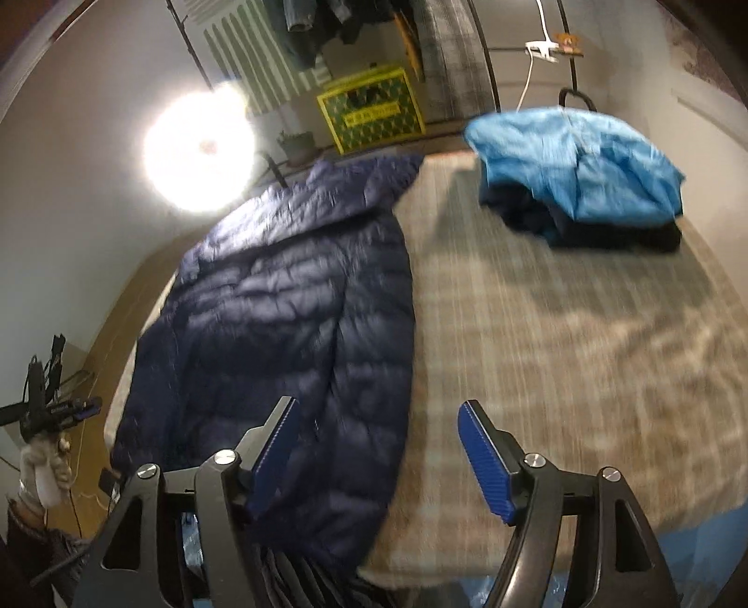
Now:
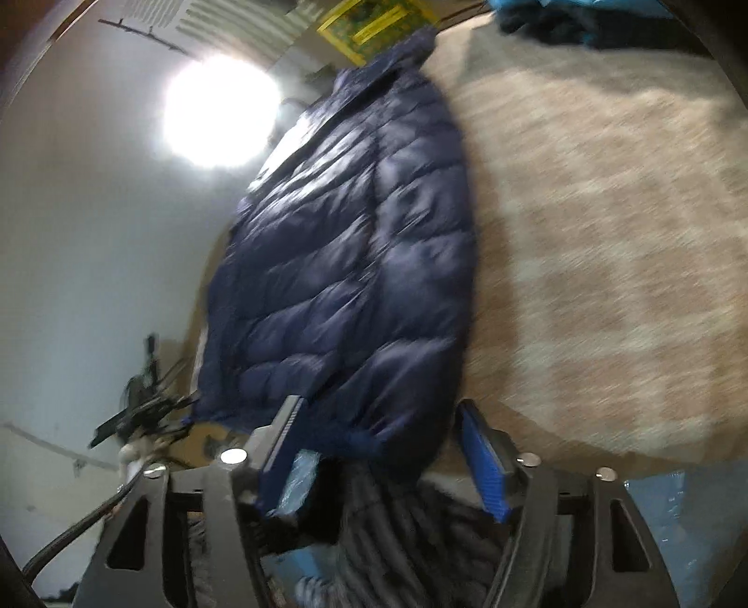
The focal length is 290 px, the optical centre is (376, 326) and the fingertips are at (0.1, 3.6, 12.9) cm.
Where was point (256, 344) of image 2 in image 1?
[207, 443]
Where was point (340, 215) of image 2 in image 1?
[298, 360]
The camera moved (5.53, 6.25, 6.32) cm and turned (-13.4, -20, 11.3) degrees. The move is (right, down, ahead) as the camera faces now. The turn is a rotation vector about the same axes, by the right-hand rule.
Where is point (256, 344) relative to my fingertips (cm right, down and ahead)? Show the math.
Same point in image 1: (207, 443)
Lens distortion: too large to triangulate
Estimated depth ≈ 25.6 cm
Right of the camera ≈ -11.3 cm
Down from the camera ≈ 1.7 cm
From the fingertips = (right, down, depth) − fingertips = (-11.3, 1.7, 25.6) − (0.1, 3.6, 12.9) = (-11.4, -1.9, 12.7) cm
Between the fingers? no
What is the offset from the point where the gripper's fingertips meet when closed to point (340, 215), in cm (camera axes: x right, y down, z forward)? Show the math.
Same point in image 1: (298, 360)
Lens distortion: too large to triangulate
Estimated depth ≈ 23.1 cm
Right of the camera ≈ -3.1 cm
Down from the camera ≈ -9.4 cm
From the fingertips = (right, down, depth) − fingertips = (-3.1, -9.4, 23.1) − (0.1, 3.6, 12.9) = (-3.2, -13.0, 10.2) cm
Between the fingers? no
